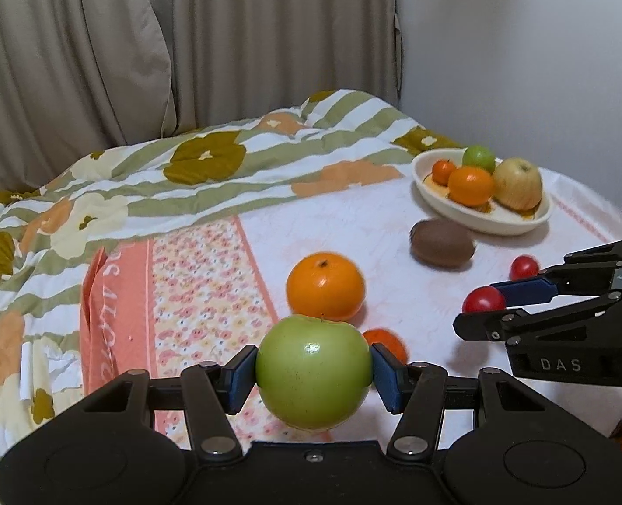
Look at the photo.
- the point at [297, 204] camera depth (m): 0.40
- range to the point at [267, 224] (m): 0.37
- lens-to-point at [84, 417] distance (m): 0.06
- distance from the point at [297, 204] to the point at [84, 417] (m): 0.35
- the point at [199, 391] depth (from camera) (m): 0.08
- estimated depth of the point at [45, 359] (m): 0.42
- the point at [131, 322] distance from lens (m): 0.26
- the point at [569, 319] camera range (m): 0.11
